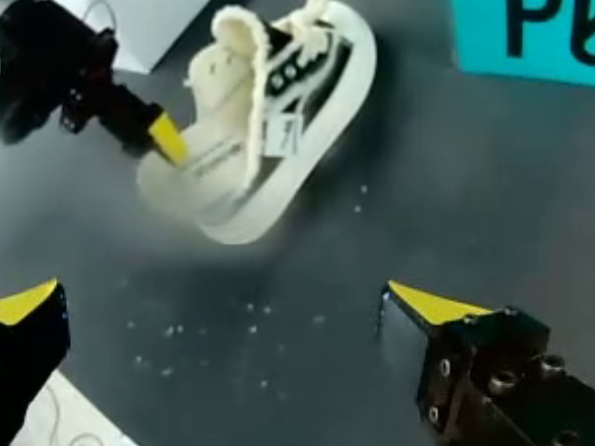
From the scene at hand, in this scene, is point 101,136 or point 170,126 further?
point 101,136

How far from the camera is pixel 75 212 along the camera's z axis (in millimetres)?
453

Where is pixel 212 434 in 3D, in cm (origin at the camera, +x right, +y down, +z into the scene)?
(-5.6, 16.3, 29.2)

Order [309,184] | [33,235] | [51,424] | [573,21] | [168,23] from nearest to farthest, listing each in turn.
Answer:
[573,21], [309,184], [33,235], [168,23], [51,424]

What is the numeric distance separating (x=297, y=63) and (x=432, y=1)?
0.692 feet

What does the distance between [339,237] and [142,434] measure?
22.9 centimetres

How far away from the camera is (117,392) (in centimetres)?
33.1

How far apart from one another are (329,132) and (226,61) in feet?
0.355

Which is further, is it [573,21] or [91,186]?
[91,186]

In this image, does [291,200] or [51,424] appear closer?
[291,200]

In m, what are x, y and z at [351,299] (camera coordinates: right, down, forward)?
(0.040, 0.057, 0.309)

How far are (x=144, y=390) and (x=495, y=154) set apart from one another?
34.3cm

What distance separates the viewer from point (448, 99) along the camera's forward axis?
13.92 inches

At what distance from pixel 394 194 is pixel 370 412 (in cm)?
16.6

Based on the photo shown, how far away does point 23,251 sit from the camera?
45.6 cm

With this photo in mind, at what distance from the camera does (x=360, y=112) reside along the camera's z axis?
381 millimetres

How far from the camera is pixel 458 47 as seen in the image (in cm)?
33.7

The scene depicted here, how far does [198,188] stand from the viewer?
329mm

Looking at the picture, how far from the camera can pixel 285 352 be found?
307 millimetres

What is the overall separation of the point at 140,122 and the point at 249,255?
140mm

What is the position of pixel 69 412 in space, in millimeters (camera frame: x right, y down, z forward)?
(-702, 664, 1166)

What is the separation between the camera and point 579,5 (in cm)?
23.8

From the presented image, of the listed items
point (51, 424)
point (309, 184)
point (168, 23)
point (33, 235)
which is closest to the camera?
point (309, 184)
